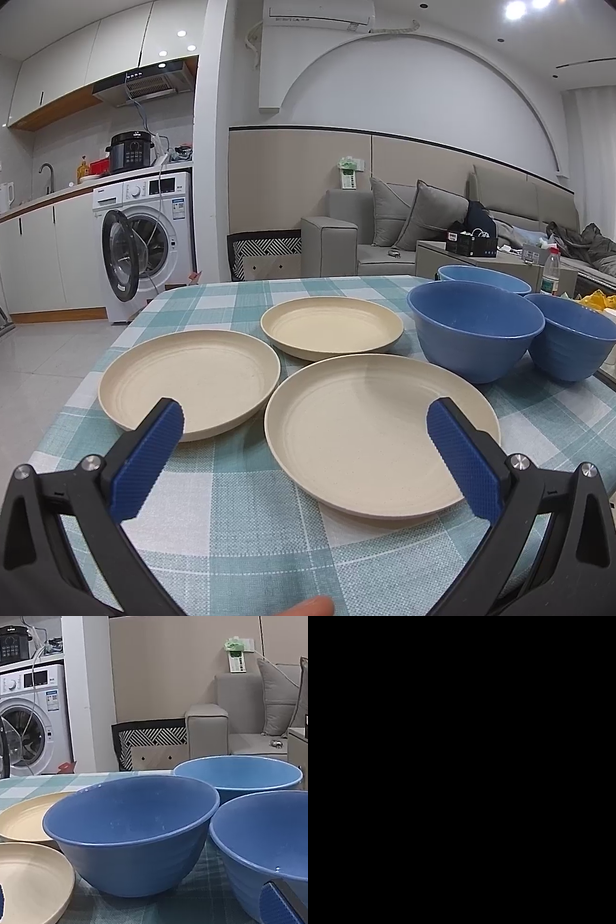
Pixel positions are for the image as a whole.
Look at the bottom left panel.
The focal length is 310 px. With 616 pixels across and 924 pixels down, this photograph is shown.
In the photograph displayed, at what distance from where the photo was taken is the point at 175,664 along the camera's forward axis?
2.034m

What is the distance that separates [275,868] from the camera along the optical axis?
11.07 inches

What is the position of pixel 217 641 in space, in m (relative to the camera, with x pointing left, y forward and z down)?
(-0.439, 1.953, -0.870)

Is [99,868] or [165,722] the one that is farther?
[165,722]

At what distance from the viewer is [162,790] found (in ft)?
1.185

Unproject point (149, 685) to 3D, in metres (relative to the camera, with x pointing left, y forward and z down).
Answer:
(0.026, 2.100, -0.582)

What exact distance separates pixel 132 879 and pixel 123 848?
4.1 centimetres

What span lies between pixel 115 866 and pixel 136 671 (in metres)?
2.011

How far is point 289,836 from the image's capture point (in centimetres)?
29.6

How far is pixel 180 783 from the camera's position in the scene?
34.9cm

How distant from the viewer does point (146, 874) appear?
23.8cm

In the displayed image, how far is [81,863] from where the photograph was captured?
0.240 meters

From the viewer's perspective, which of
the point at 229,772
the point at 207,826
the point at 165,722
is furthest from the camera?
the point at 165,722

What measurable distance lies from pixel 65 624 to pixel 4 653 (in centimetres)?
46.2

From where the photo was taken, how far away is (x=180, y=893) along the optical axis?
28.9cm

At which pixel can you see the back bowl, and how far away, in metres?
(238, 778), 0.459 metres

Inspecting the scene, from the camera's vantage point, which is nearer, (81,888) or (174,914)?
(174,914)

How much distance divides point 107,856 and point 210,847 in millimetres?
189
